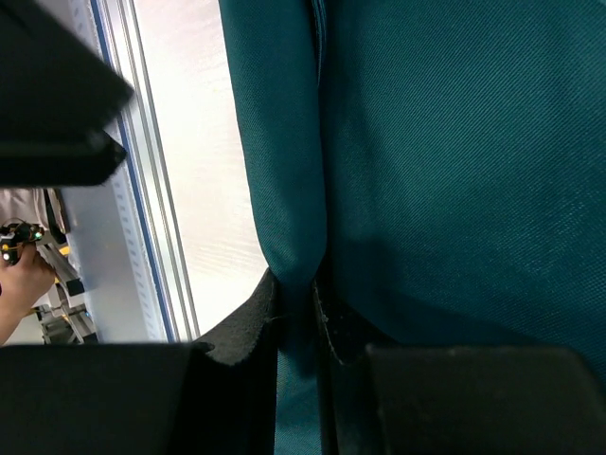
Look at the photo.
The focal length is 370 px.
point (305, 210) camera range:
12.4 centimetres
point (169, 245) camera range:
28.0 centimetres
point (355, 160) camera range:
12.2 centimetres
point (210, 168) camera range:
20.2 centimetres
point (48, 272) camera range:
68.2 centimetres
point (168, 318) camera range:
32.5 centimetres
